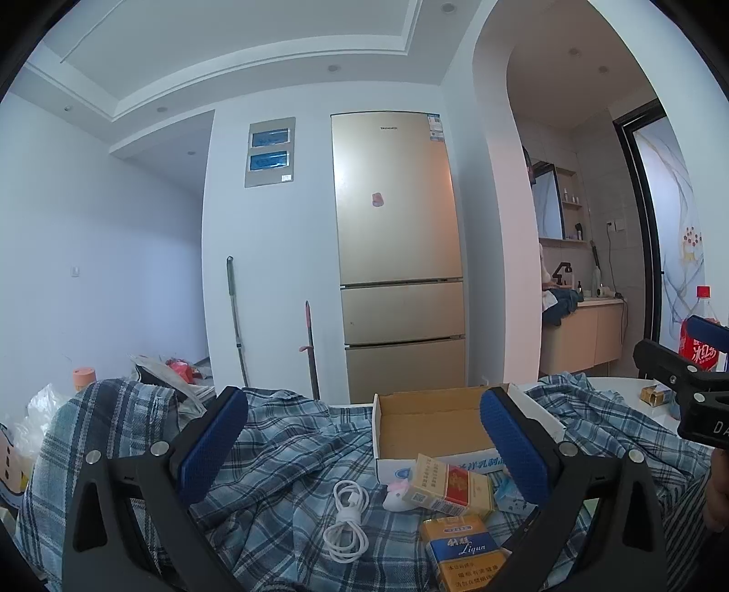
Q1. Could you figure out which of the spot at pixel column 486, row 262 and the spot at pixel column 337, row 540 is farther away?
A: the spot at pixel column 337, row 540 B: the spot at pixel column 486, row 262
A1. B

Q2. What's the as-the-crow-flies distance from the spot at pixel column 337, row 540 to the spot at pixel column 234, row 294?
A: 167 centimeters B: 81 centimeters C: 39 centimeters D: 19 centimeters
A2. A

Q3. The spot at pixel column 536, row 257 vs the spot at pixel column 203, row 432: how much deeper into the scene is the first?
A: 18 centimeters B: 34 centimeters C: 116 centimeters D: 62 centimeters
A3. C

